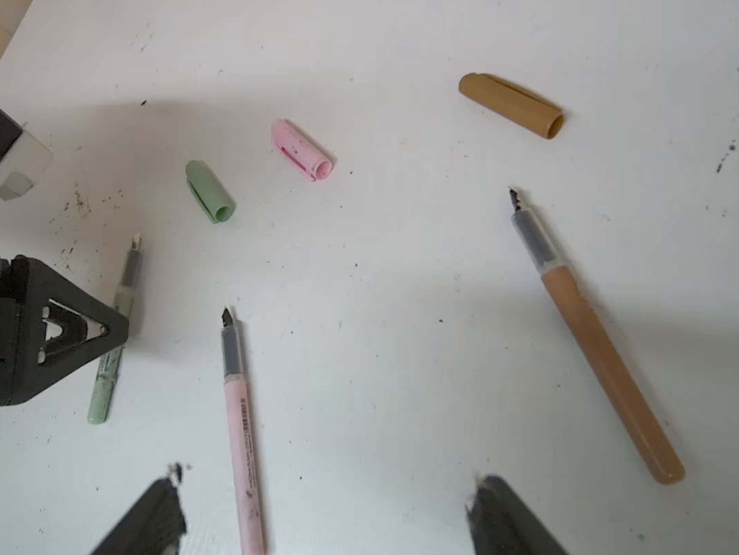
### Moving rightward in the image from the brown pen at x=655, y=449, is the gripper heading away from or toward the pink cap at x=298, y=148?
away from

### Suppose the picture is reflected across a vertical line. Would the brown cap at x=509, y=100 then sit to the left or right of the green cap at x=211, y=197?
left

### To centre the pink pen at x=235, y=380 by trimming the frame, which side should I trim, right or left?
right

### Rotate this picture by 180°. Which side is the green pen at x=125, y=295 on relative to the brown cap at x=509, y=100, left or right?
right

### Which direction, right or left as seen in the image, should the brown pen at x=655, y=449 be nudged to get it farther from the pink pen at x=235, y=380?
right

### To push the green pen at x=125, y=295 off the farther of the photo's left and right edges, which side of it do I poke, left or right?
left

